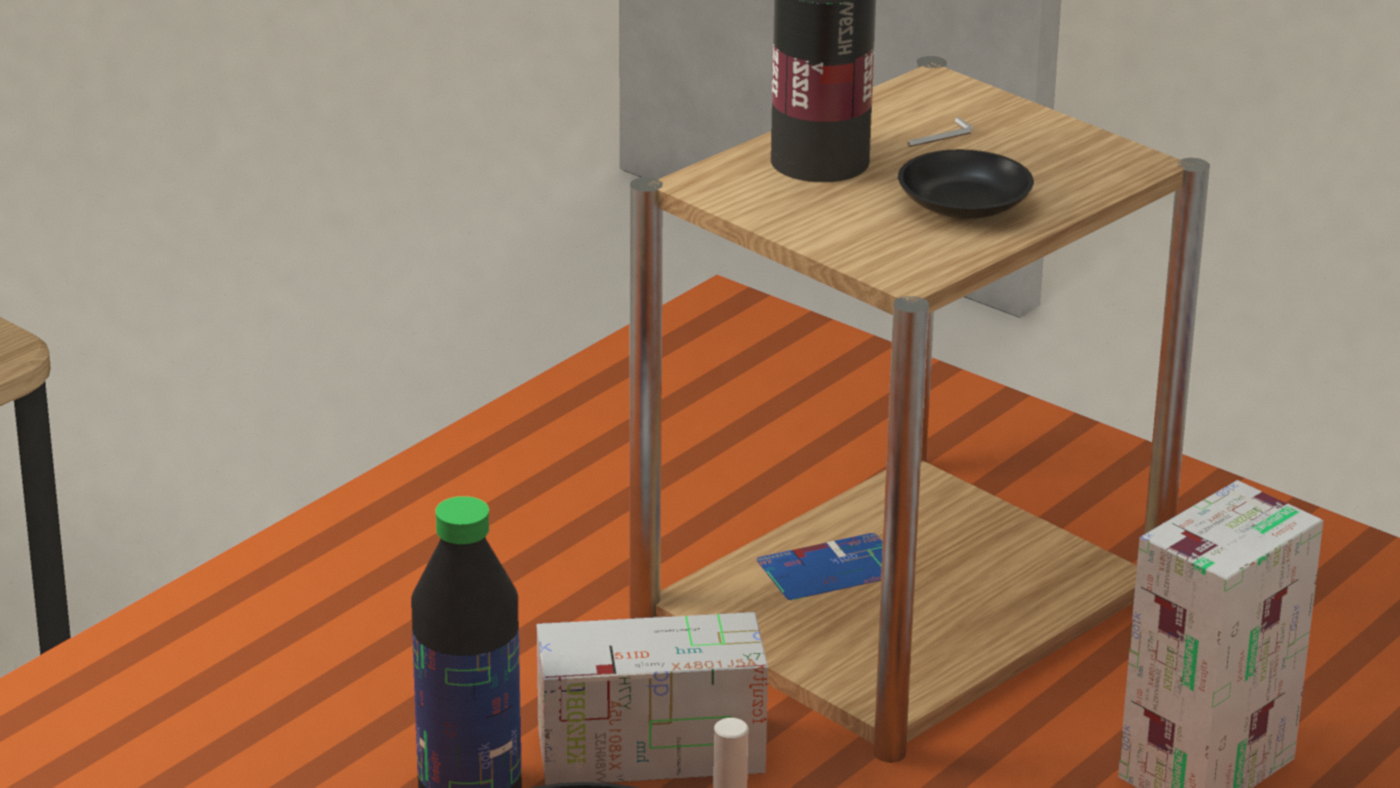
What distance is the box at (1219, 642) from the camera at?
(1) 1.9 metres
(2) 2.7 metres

1

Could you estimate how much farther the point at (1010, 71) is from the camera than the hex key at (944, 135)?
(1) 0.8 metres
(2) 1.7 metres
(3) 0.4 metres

2

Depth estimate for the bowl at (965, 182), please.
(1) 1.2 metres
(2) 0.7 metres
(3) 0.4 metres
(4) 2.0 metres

4

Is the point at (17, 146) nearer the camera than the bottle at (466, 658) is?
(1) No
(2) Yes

1

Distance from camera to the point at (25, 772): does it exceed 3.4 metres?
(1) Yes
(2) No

2

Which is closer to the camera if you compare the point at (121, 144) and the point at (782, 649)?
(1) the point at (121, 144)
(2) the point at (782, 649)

2

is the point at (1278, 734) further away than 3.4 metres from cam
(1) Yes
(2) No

2

